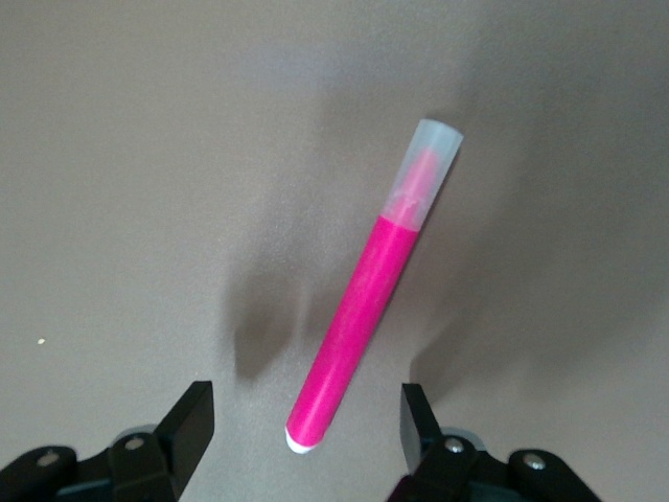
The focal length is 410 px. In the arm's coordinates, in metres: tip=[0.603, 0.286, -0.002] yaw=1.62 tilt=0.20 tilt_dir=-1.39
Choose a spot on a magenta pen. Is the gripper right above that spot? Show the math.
Magenta pen: at (368, 304)
Where the gripper would land: (310, 399)
Offset right in the image: about 0.024 m
Offset up in the image: about 0.043 m
Image right, in the arm's axes = (cos(yaw), sin(yaw)) = (cos(1.62), sin(1.62)) = (-0.049, 0.999)
Image up, in the arm's axes = (-sin(yaw), cos(yaw)) = (-0.999, -0.049)
Move = offset right * image right + offset up * image up = 0.024 * (-0.049, 0.999) + 0.043 * (-0.999, -0.049) = (-0.044, 0.022) m
New position = tip + move = (0.603, 0.286) + (-0.044, 0.022) = (0.559, 0.308) m
Distance to move = sqrt((-0.044)^2 + 0.022^2) = 0.049 m
Lined up (within 0.02 m)? 0.049 >= 0.02, so no
